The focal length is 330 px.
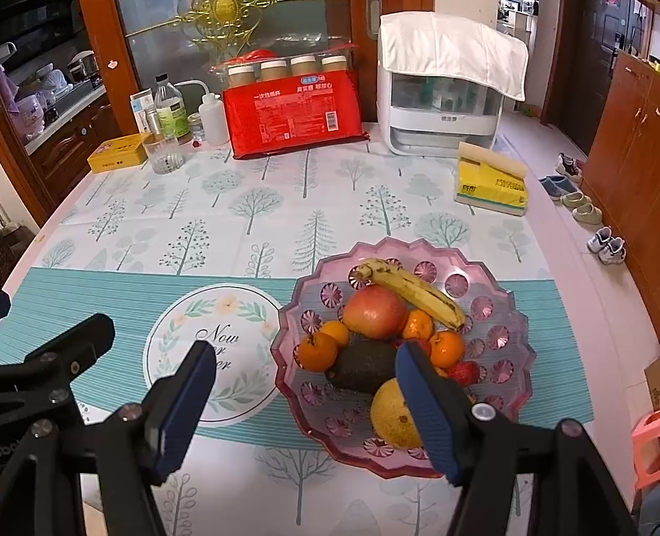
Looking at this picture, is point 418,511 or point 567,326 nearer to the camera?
point 418,511

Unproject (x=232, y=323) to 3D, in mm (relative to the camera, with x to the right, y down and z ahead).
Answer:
(-125, 73, 409)

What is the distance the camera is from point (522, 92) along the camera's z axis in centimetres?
49.2

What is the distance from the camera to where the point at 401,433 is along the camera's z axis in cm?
24.4

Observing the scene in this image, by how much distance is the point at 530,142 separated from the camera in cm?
221.0

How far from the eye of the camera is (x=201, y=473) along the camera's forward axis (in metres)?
0.283

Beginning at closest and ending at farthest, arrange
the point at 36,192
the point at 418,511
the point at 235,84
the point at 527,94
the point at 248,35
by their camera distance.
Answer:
the point at 418,511
the point at 235,84
the point at 248,35
the point at 36,192
the point at 527,94

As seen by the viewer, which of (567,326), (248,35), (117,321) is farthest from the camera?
(248,35)

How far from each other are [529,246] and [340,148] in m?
0.433

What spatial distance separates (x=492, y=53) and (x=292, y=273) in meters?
0.538

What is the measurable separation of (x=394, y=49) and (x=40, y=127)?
1.619m

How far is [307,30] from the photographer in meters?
0.640

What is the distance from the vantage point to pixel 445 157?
65.1cm

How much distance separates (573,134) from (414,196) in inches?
116.65

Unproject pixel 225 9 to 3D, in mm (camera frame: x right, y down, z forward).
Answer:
(-235, -613, 572)

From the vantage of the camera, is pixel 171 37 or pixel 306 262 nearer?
pixel 306 262

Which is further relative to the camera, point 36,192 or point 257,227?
point 36,192

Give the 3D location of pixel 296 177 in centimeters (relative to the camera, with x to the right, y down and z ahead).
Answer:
(-6.3, -17.4, 61.4)

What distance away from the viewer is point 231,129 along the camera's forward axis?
62.3 centimetres

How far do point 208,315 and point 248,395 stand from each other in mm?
129

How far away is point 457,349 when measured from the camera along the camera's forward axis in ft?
1.080

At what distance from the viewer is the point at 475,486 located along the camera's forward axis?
55mm

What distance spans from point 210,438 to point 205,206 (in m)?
0.413
